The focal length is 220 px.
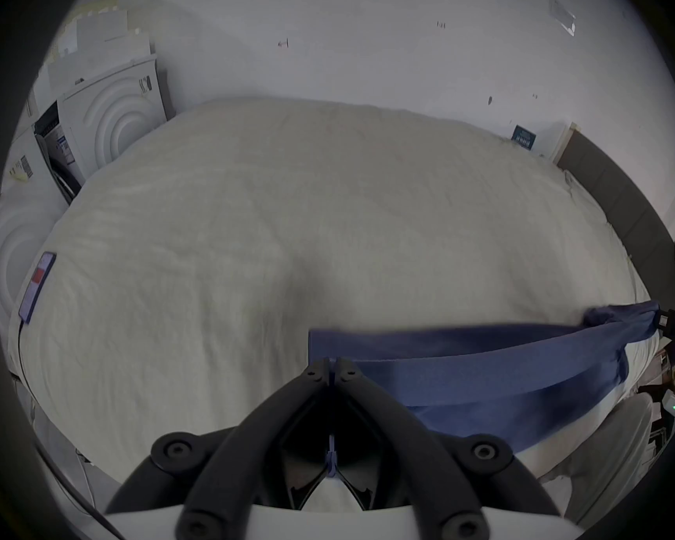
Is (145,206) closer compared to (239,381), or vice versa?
(239,381)

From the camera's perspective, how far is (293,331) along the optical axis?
209 millimetres

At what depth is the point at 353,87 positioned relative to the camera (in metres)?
0.748

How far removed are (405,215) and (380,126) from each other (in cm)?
42.3

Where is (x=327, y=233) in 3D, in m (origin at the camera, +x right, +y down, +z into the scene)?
(-0.013, -0.048, 0.283)

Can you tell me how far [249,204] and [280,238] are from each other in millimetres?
88

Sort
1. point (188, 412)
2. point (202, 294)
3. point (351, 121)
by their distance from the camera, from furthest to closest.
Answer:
1. point (351, 121)
2. point (202, 294)
3. point (188, 412)

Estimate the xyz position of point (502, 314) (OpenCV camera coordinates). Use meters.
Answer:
(0.219, 0.060, 0.240)

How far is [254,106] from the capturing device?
24.67 inches

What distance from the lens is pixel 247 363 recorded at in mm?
186

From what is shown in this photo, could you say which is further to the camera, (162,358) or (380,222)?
(380,222)

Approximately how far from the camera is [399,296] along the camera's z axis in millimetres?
242

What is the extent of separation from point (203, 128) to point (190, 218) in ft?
1.396

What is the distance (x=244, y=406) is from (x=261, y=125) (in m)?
0.618

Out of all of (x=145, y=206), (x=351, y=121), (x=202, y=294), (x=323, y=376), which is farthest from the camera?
(x=351, y=121)

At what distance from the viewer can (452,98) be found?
734 mm

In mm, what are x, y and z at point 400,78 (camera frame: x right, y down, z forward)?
(278, -823, 696)

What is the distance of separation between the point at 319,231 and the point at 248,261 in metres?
0.098

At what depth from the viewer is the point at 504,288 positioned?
263 mm

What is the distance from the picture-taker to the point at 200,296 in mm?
216

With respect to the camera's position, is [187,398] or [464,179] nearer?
[187,398]

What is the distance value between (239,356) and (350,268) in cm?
15.3

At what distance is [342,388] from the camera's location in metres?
0.081
